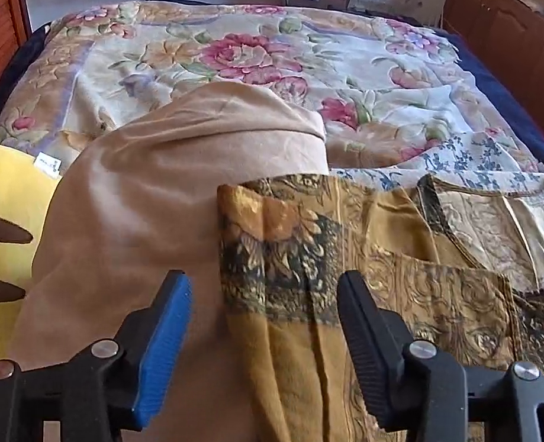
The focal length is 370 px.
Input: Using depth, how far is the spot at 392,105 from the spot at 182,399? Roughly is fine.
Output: Roughly 78cm
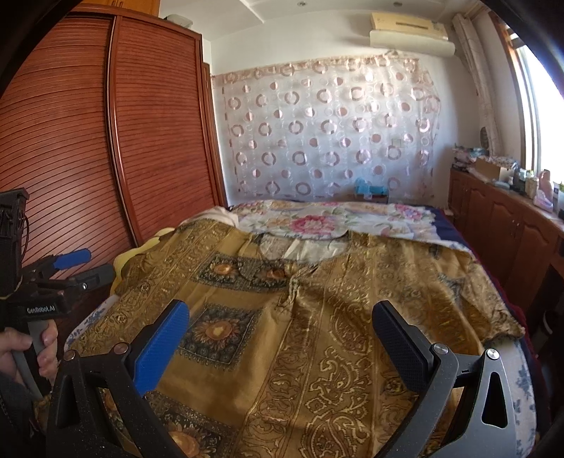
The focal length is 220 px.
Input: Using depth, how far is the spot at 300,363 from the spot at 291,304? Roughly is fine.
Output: Roughly 8cm
